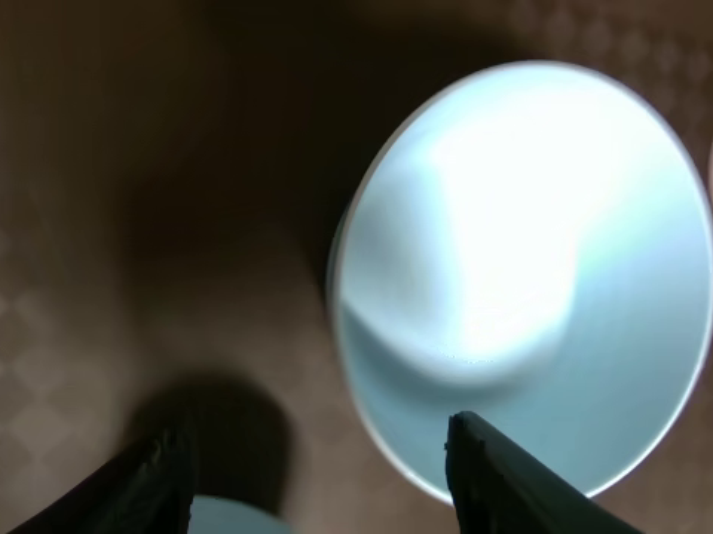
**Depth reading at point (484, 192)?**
17.6 centimetres

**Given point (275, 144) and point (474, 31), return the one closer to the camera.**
point (275, 144)

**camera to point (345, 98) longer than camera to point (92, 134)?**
yes

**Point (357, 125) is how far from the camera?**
16.1 centimetres

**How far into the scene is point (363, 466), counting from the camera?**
16.7 centimetres

